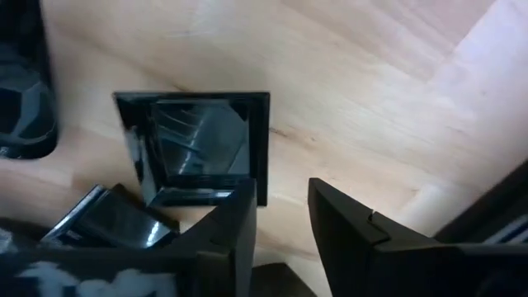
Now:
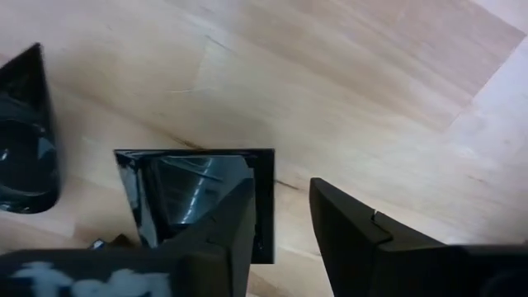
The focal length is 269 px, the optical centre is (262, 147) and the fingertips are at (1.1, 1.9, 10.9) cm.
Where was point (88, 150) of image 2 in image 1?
[84, 98]
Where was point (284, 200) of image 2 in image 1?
[277, 147]
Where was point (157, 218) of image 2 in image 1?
[155, 168]
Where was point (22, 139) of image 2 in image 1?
[19, 82]
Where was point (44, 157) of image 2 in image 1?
[41, 102]
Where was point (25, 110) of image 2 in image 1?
[23, 53]
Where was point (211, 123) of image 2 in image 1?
[207, 67]
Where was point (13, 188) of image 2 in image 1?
[10, 133]
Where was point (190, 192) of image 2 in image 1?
[187, 141]
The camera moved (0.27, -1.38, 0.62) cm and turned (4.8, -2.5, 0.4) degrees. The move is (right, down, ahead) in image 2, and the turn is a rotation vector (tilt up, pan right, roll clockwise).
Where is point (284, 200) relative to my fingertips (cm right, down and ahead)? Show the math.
Match in image 1: (277, 147)
Lens distortion: small
Corrected for the turn = (277, 147) rotated by (-4.8, 2.5, -0.4) degrees = (289, 169)
Disparity in y = 169 − 200 = -31 px
Pixels from centre = 169 − 147 = 22 px
Depth = (focal length × move down − pixels from centre × move ahead) ÷ disparity = (269 × (-1.38) − 22 × 0.62) ÷ (-31) = (-371.22 − 13.64) ÷ (-31) = -384.86 ÷ (-31) = 12.4 cm
Right of the camera = (x − centre x) × depth ÷ focal length = (284 − 262) × 12.4 ÷ 269 = 1.0 cm
Down from the camera = (y − centre y) × depth ÷ focal length = (200 − 147) × 12.4 ÷ 269 = 2.4 cm
Offset = (right, down, depth) − fingertips = (1.0, 2.4, 12.4) − (1.1, 1.9, 10.9) = (-0.1, 0.5, 1.5) cm
If I closed now, would that point be between the fingertips? maybe
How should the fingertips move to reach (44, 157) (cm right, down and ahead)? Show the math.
Match in image 1: (41, 102)
Lens distortion: small
Corrected for the turn = (41, 102) rotated by (-4.8, 2.5, -0.4) degrees = (62, 127)
Disparity in y = 127 − 157 = -30 px
Pixels from centre = 127 − 147 = -20 px
Depth = (focal length × move down − pixels from centre × move ahead) ÷ disparity = (269 × (-1.38) − (-20) × 0.62) ÷ (-30) = (-371.22 − (-12.4)) ÷ (-30) = -358.82 ÷ (-30) = 12.0 cm
Right of the camera = (x − centre x) × depth ÷ focal length = (44 − 262) × 12.0 ÷ 269 = -9.7 cm
Down from the camera = (y − centre y) × depth ÷ focal length = (157 − 147) × 12.0 ÷ 269 = 0.4 cm
Offset = (right, down, depth) − fingertips = (-9.7, 0.4, 12.0) − (1.1, 1.9, 10.9) = (-10.8, -1.5, 1.1) cm
If I closed now, would that point be between the fingertips? no
